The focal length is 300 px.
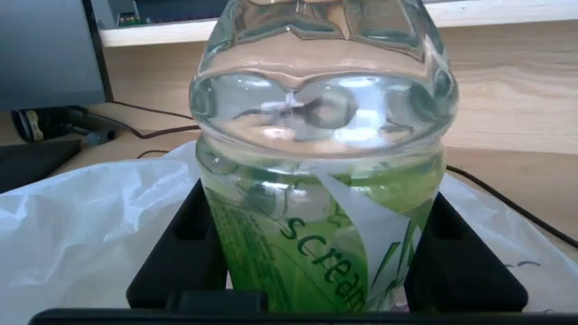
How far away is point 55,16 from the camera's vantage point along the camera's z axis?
0.993 feet

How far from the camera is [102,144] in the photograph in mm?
493

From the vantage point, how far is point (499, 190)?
0.332 meters

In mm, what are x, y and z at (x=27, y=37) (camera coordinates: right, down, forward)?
(-273, -132, 306)

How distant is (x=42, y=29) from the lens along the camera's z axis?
30.6 centimetres

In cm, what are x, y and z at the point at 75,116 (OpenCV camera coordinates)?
(-38.8, -8.4, 53.3)

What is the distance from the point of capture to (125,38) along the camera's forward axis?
0.332m

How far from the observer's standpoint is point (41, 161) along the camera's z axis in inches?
16.95

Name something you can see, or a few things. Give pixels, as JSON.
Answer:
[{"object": "bag", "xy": [81, 225]}, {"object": "bottle", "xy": [321, 189]}]

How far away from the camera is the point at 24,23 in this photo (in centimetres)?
30.2

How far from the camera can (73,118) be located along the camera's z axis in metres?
0.533
